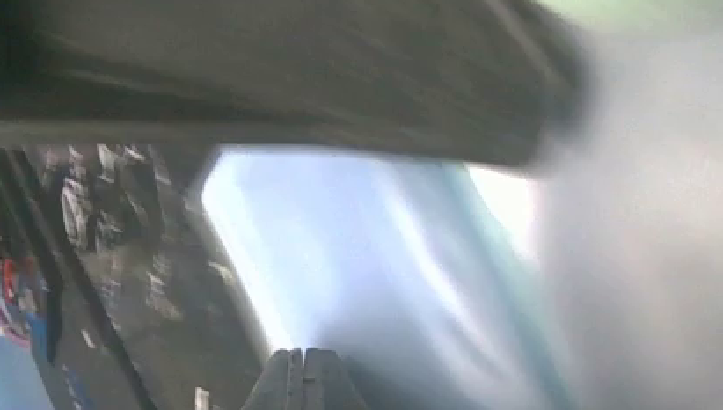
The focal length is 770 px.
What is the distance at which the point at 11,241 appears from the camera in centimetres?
43.7

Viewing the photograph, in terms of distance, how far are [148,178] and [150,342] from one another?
0.217 feet

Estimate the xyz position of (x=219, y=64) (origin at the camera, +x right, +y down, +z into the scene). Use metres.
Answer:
(-0.018, -0.017, 0.096)

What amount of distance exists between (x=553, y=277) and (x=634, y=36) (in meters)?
0.036

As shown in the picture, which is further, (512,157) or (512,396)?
(512,396)

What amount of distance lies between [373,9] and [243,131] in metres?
0.022

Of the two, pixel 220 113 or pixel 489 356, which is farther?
pixel 489 356

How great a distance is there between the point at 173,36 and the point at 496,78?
0.131ft

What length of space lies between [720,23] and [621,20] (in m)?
0.011

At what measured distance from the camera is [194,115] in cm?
9.7

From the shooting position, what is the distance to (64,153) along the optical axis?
0.329m

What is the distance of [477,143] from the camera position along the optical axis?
0.099m

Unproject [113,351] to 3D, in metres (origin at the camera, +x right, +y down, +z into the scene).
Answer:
(-0.114, 0.067, 0.339)

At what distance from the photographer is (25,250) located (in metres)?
0.417

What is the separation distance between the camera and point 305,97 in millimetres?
96

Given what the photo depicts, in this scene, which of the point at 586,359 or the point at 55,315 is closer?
the point at 586,359

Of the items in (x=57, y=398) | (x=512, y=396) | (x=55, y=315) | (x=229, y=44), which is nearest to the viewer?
(x=229, y=44)

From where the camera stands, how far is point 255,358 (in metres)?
0.202

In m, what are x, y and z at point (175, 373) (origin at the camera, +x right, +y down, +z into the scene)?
(-0.065, 0.059, 0.260)

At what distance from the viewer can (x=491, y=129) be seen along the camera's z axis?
0.098 meters

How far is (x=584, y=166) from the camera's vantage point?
0.107m

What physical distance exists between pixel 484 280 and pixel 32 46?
0.075 meters

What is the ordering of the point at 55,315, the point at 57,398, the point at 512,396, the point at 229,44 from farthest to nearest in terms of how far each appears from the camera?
the point at 57,398, the point at 55,315, the point at 512,396, the point at 229,44
